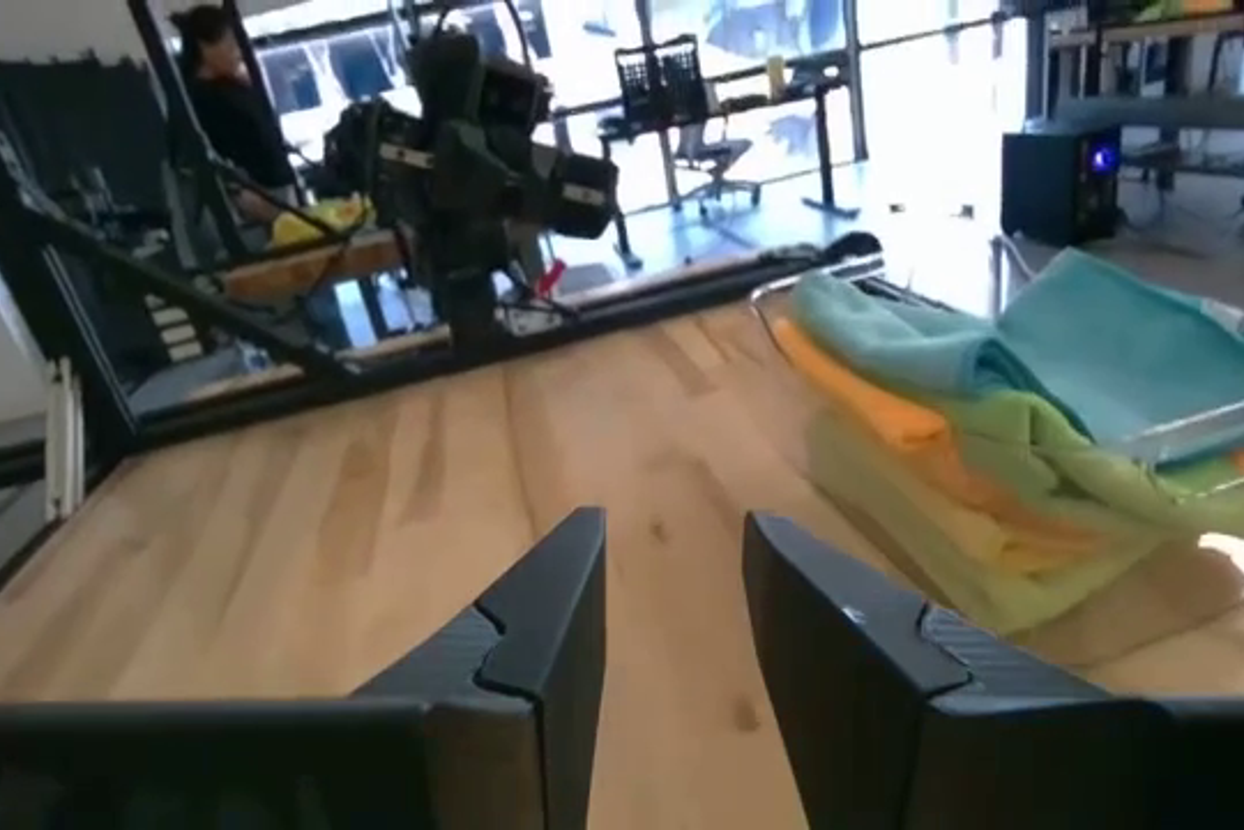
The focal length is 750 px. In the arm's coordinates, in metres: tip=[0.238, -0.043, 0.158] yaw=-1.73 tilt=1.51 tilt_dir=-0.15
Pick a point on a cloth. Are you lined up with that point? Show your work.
Cloth: pixel (998, 450)
Going straight down, the gripper lands: below the image
Offset right in the image ~ 0.113 m
Offset up in the image ~ 0.151 m
Image right, in the arm's axes = (cos(yaw), sin(yaw)) = (cos(-1.73), sin(-1.73)) = (-0.159, -0.987)
Image up, in the arm's axes = (-sin(yaw), cos(yaw)) = (0.987, -0.159)
Move = offset right * image right + offset up * image up = 0.113 * (-0.159, -0.987) + 0.151 * (0.987, -0.159) = (0.131, -0.136) m
New position = tip + move = (0.238, -0.043) + (0.131, -0.136) = (0.369, -0.179) m
Distance to move = sqrt(0.131**2 + (-0.136)**2) = 0.189 m
Lined up (within 0.02 m)? 0.189 >= 0.02, so no
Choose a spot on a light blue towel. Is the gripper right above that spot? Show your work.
Light blue towel: pixel (1136, 353)
Going straight down, the gripper lands: below the image
Offset right in the image ~ 0.216 m
Offset up in the image ~ 0.238 m
Image right, in the arm's axes = (cos(yaw), sin(yaw)) = (cos(-1.73), sin(-1.73)) = (-0.159, -0.987)
Image up, in the arm's axes = (-sin(yaw), cos(yaw)) = (0.987, -0.159)
Move = offset right * image right + offset up * image up = 0.216 * (-0.159, -0.987) + 0.238 * (0.987, -0.159) = (0.201, -0.251) m
New position = tip + move = (0.238, -0.043) + (0.201, -0.251) = (0.439, -0.294) m
Distance to move = sqrt(0.201**2 + (-0.251)**2) = 0.322 m
Lined up (within 0.02 m)? 0.322 >= 0.02, so no
